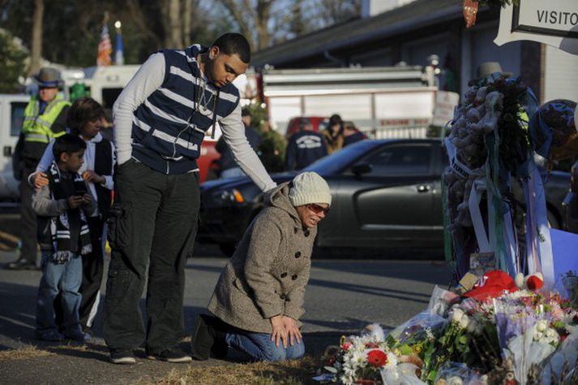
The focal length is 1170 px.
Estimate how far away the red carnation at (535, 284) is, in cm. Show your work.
Opposite edges: (525, 283), (543, 283)
Physical span ≈ 9.1 cm
Span in the image = 543 - 525 = 18 px
Depth = focal length × physical span / span in the image = 1170 × 9.1 / 18 = 591.5 cm
